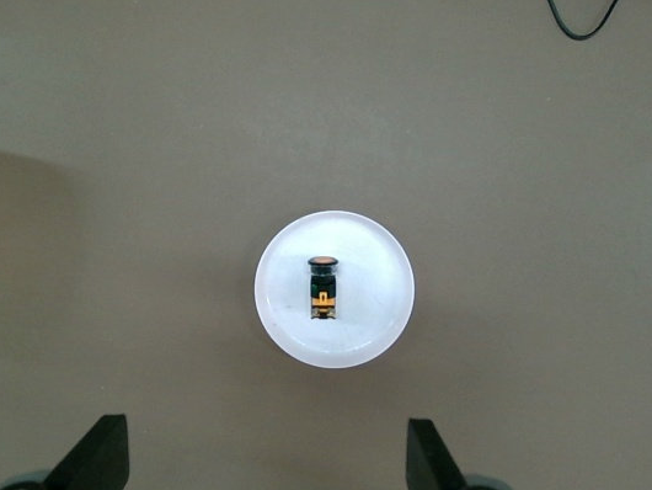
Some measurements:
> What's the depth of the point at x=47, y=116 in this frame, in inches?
22.1
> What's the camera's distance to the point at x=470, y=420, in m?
0.579
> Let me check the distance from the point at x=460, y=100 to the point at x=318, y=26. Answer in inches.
7.2
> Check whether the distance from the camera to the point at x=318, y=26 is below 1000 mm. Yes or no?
Yes
